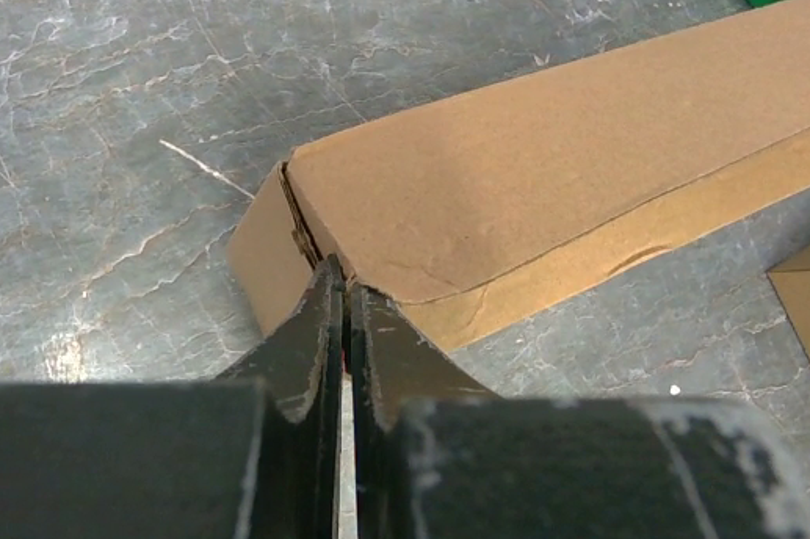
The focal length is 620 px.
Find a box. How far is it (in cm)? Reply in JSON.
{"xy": [484, 204], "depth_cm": 15.5}
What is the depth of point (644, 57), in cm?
19.6
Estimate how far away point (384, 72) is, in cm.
36.8
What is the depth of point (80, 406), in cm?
3.3
